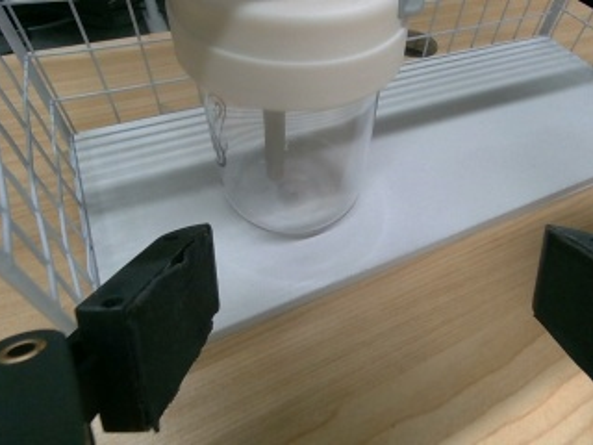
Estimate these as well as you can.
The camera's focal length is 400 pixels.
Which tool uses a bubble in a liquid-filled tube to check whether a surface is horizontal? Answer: A spirit level
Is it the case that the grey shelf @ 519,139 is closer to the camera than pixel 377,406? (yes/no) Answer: no
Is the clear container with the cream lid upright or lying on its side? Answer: It is standing upright.
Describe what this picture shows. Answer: A clear container with a cream lid stands on a pale surface edged by white wire mesh, above a wooden tabletop, with black gripper fingers in the foreground.
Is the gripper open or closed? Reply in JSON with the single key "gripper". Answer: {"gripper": "open"}
